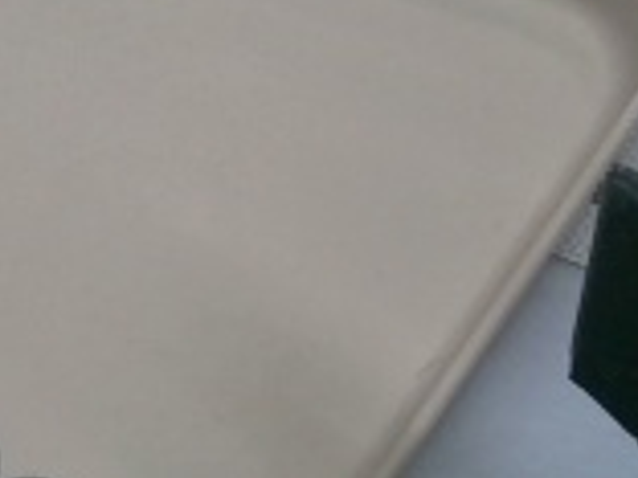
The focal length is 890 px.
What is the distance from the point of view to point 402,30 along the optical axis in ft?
0.712

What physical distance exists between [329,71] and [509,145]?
0.045m

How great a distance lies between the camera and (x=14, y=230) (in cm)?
19.6

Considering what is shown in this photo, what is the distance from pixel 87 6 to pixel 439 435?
150 millimetres

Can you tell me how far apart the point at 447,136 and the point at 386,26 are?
0.123ft

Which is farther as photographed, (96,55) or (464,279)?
(96,55)

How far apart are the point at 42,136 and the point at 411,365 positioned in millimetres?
106

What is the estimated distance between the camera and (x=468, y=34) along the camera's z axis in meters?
0.213

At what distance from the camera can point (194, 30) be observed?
22.7cm

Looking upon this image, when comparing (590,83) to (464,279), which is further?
(590,83)

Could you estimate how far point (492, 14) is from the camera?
21.6 centimetres

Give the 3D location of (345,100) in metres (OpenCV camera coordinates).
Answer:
(0.005, -0.032, 0.206)

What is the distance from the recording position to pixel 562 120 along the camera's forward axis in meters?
0.196

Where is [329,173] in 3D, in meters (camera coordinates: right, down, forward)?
(0.001, -0.014, 0.195)

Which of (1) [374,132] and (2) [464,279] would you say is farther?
(1) [374,132]

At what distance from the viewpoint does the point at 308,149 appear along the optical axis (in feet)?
0.654

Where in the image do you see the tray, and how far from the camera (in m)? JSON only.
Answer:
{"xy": [550, 214], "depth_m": 0.179}

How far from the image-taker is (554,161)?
190mm
